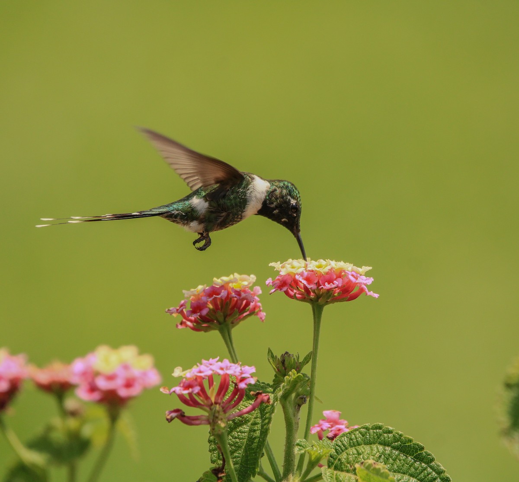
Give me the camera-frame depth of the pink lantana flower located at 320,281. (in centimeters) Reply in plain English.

The pink lantana flower located at 320,281 has a depth from the camera of 30.5 centimetres.

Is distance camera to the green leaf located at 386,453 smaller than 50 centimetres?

Yes

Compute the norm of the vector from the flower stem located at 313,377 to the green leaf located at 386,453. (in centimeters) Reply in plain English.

The segment joining the flower stem located at 313,377 and the green leaf located at 386,453 has a length of 3.1 centimetres.

